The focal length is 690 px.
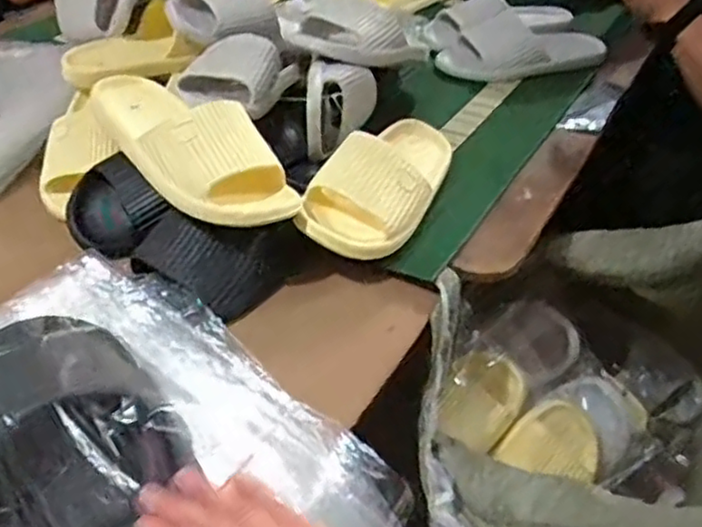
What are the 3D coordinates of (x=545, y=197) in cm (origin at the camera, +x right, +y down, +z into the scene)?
(23.4, -8.0, 83.0)

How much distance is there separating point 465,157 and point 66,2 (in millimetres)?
602

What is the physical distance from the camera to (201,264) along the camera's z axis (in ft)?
2.13

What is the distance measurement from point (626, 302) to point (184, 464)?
83.8 centimetres

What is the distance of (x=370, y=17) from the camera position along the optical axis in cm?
87.7

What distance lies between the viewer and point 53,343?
18.96 inches

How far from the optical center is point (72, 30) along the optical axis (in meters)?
0.97

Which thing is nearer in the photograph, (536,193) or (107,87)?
(107,87)

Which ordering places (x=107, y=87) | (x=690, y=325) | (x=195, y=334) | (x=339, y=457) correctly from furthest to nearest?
(x=690, y=325), (x=107, y=87), (x=195, y=334), (x=339, y=457)

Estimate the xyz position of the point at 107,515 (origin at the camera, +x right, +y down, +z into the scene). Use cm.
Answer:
(-15.4, 16.0, 43.6)

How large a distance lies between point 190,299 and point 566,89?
75.0 centimetres

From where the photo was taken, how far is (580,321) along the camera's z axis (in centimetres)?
120.2

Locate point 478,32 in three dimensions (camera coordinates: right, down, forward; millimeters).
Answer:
(209, -379, 1124)

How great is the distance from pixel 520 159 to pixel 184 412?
0.55 metres

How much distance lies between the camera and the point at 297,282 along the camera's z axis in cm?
67.5

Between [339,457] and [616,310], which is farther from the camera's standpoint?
[616,310]

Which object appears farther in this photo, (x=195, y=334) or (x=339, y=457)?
(x=195, y=334)

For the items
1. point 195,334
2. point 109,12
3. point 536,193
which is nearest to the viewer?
point 195,334

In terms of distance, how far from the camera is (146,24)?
92.9 cm

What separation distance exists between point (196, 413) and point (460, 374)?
0.38m

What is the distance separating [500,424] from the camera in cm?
81.7

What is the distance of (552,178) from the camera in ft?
2.83

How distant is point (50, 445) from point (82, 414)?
0.03 meters
